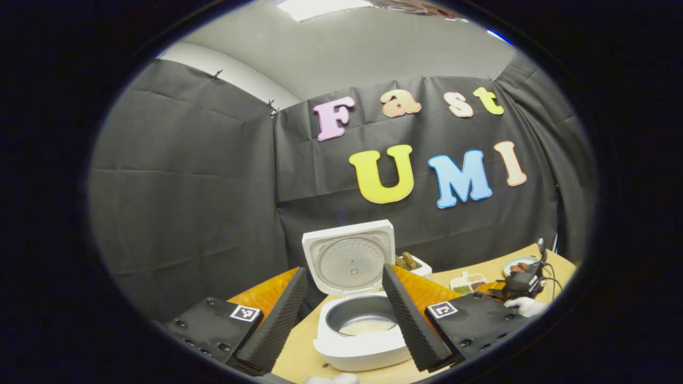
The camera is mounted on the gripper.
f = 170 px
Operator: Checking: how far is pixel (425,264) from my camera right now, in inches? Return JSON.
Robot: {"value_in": 22.2}
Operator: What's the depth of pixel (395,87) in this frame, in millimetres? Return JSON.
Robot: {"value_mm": 957}
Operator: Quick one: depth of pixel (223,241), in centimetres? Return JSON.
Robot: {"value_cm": 64.9}
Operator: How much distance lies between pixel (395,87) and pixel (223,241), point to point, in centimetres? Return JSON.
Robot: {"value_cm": 151.1}
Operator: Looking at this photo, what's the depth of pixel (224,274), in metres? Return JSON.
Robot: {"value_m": 0.583}
